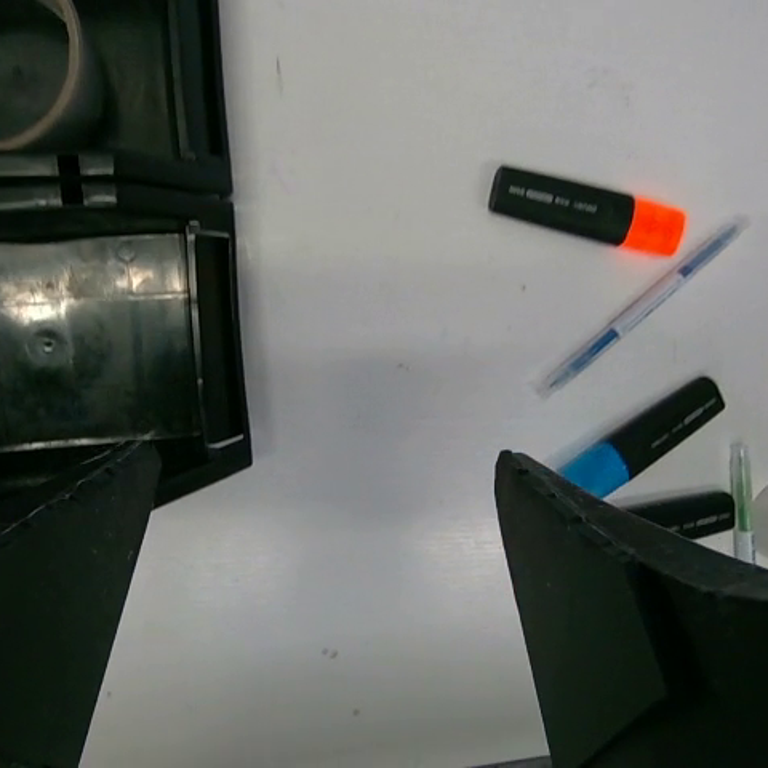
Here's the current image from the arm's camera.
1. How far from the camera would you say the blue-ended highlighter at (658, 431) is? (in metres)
roughly 0.344 metres
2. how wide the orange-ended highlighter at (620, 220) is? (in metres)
roughly 0.024 metres
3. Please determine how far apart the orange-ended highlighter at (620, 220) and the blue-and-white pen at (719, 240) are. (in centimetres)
roughly 7.5 centimetres
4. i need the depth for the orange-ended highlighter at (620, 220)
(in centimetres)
roughly 32.1 centimetres
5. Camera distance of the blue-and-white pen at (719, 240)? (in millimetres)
roughly 350 millimetres
